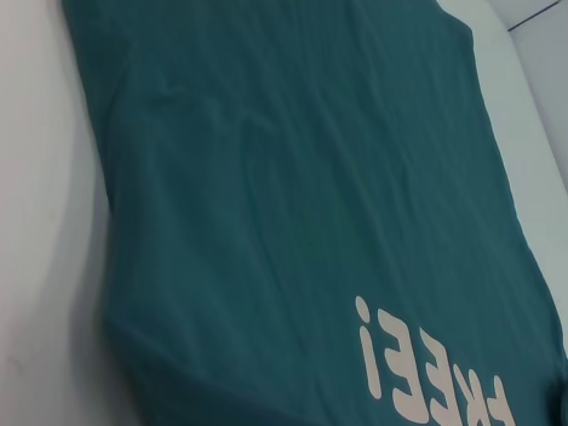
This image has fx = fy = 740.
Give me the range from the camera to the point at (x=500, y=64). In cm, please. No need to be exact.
97

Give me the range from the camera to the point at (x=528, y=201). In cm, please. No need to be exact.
77

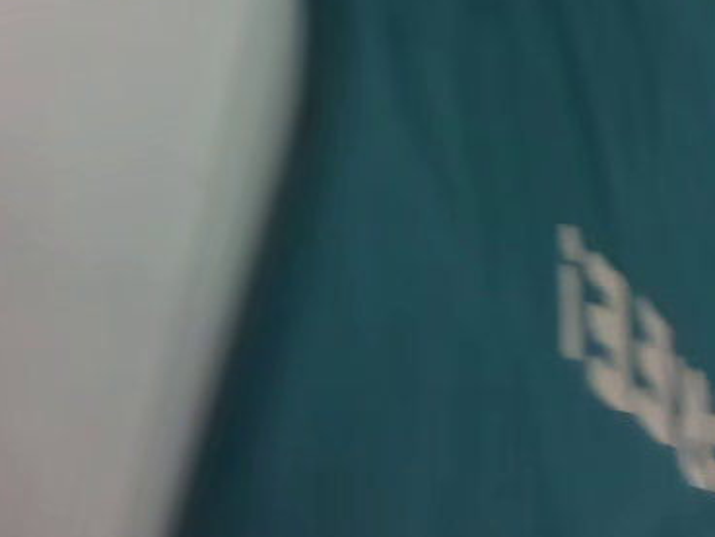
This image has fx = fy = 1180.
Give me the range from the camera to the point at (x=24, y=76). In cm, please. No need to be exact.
21

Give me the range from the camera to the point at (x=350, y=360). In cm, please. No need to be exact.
27

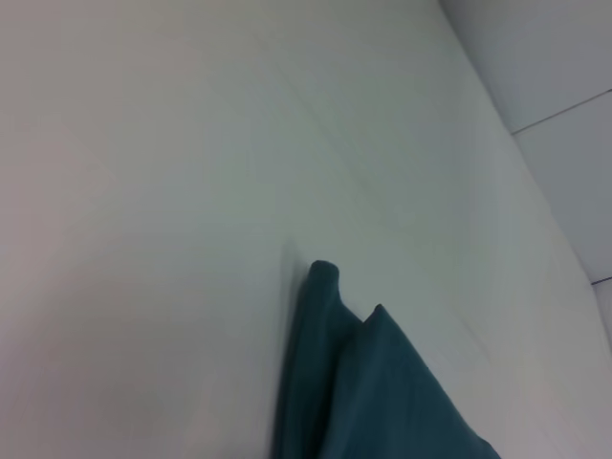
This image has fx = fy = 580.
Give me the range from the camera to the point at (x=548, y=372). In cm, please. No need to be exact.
58

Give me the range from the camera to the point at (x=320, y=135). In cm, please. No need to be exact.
33

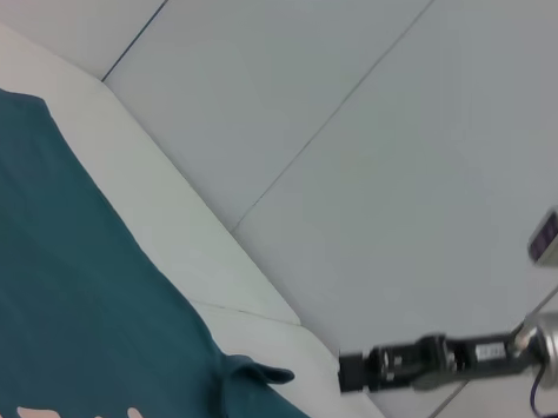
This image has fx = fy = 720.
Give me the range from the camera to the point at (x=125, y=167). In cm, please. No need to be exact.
91

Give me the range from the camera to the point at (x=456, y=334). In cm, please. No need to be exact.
88

